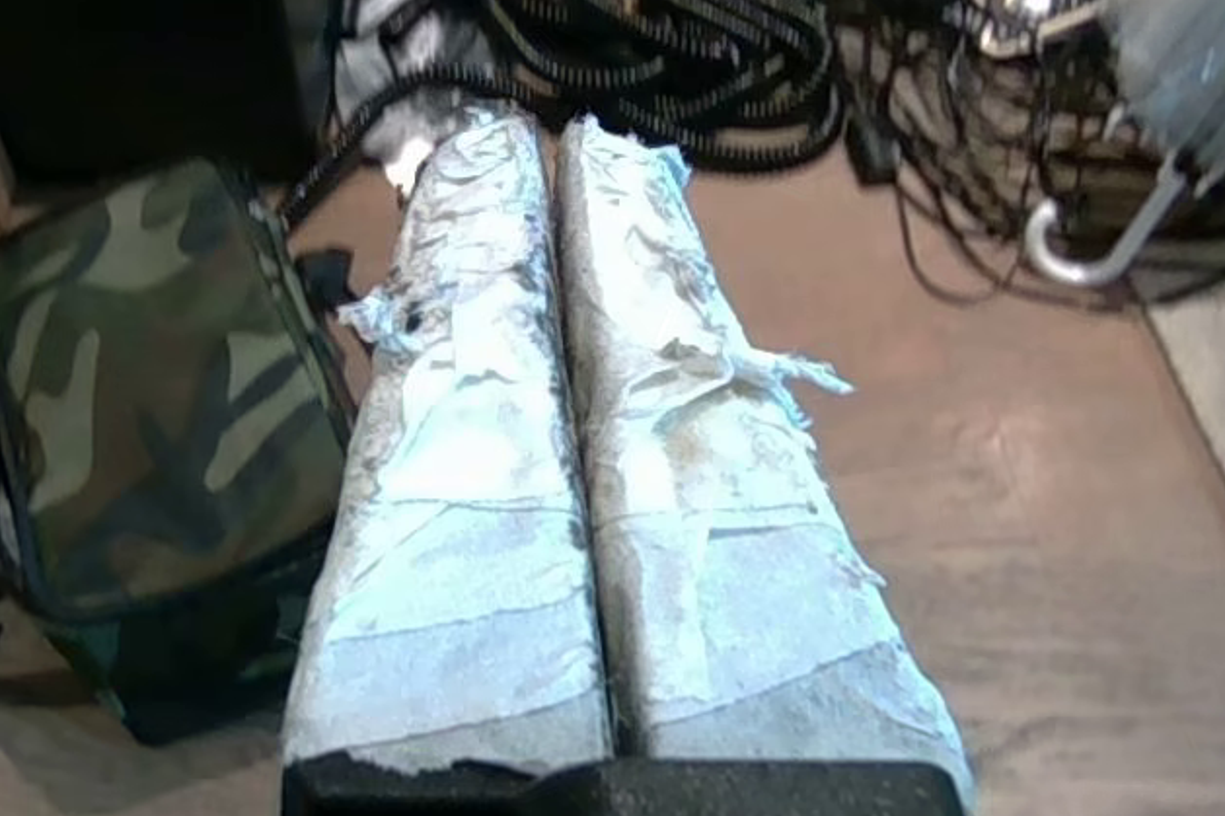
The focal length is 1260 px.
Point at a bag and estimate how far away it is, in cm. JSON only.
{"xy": [143, 411], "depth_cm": 70.0}
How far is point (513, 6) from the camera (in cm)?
107.1
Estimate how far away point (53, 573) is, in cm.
64.7
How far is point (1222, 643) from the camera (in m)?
0.736
